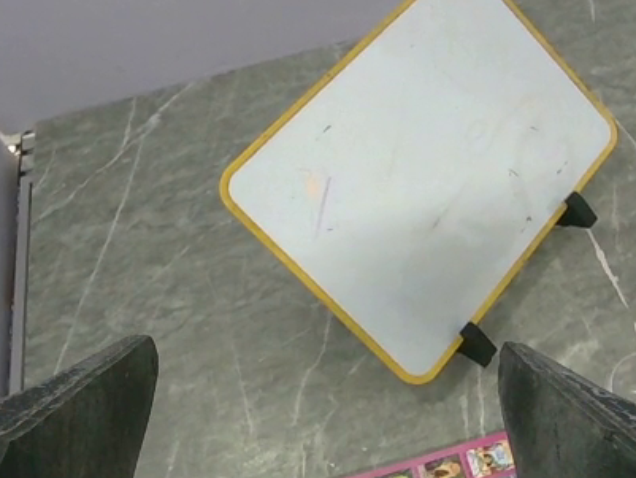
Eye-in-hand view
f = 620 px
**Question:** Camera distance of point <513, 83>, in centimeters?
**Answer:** roughly 51.5 cm

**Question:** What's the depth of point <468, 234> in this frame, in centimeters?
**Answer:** roughly 47.9 cm

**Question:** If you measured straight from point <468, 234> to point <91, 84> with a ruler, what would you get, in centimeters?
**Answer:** roughly 43.6 cm

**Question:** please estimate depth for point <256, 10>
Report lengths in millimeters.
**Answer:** roughly 640 mm

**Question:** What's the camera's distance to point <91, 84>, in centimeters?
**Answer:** roughly 67.3 cm

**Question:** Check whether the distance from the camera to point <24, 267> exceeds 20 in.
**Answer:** yes

